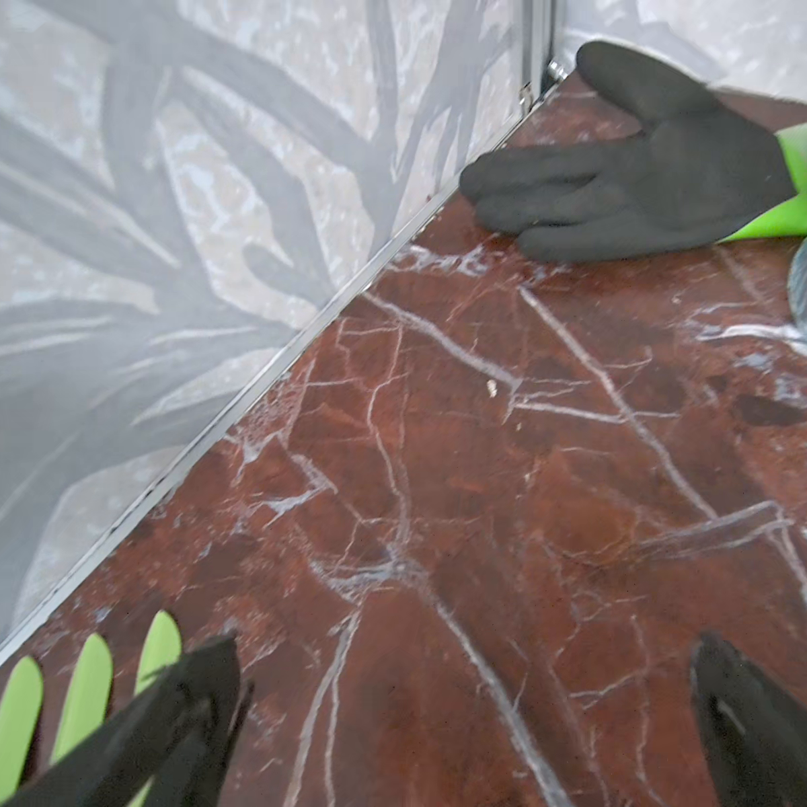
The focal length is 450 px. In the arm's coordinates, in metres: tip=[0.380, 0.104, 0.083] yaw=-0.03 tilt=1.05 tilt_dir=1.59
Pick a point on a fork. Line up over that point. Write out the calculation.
Fork: pixel (83, 684)
Spot straight below the gripper: (482, 682)
Gap right in the picture: about -0.150 m
Gap up in the picture: about 0.000 m
Picture right, in the arm's axes = (cos(yaw), sin(yaw)) = (cos(-0.03), sin(-0.03)) = (1.000, -0.030)
Picture up, in the arm's axes = (-sin(yaw), cos(yaw)) = (0.030, 1.000)
Move = gap right * picture right + gap up * picture up = -0.150 * (1.000, -0.030) + 0.000 * (0.030, 1.000) = (-0.150, 0.004) m
Goal = tip + move = (0.380, 0.104) + (-0.150, 0.004) = (0.230, 0.108) m
Distance to move = sqrt((-0.150)^2 + 0.004^2) = 0.150 m
Already lined up (within 0.02 m)? 0.150 >= 0.02, so no
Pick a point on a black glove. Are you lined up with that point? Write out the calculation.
Black glove: pixel (621, 181)
Spot straight below the gripper: (482, 682)
Gap right in the picture: about 0.087 m
Gap up in the picture: about 0.226 m
Picture right, in the arm's axes = (cos(yaw), sin(yaw)) = (cos(-0.03), sin(-0.03)) = (1.000, -0.030)
Picture up, in the arm's axes = (-sin(yaw), cos(yaw)) = (0.030, 1.000)
Move = gap right * picture right + gap up * picture up = 0.087 * (1.000, -0.030) + 0.226 * (0.030, 1.000) = (0.094, 0.223) m
Goal = tip + move = (0.380, 0.104) + (0.094, 0.223) = (0.474, 0.327) m
Distance to move = sqrt(0.094^2 + 0.223^2) = 0.242 m
Lined up (within 0.02 m)? 0.242 >= 0.02, so no
